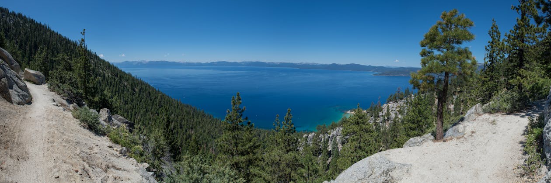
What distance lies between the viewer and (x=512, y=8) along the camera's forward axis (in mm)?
16219

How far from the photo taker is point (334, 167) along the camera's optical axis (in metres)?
41.8

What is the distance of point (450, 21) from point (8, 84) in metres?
29.6

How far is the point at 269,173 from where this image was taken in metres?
20.6

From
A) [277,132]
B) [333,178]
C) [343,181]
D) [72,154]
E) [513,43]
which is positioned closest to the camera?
[72,154]

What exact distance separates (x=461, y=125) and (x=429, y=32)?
22.9ft

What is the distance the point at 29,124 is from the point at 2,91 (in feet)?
13.9

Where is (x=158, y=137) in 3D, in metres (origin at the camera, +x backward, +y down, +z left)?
(-24.56, 5.36, 13.48)

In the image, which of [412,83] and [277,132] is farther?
[277,132]

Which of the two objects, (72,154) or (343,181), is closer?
(72,154)

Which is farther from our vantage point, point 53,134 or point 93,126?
point 93,126

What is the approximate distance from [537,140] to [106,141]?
23.3 meters

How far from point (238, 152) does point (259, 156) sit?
2253 millimetres

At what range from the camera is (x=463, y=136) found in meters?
13.7

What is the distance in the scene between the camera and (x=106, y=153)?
38.3ft

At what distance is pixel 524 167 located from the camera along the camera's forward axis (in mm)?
8852

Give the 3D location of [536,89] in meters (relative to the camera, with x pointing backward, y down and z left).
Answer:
(-13.91, -0.14, -17.12)

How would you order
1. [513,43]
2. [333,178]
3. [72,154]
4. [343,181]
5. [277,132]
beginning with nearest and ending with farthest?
[72,154] < [343,181] < [513,43] < [333,178] < [277,132]

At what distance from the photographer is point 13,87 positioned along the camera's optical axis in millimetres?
15086

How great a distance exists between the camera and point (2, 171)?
305 inches

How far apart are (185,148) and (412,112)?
43.3 meters

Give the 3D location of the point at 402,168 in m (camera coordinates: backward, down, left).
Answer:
(-12.01, 4.38, -7.21)

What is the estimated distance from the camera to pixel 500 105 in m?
15.2
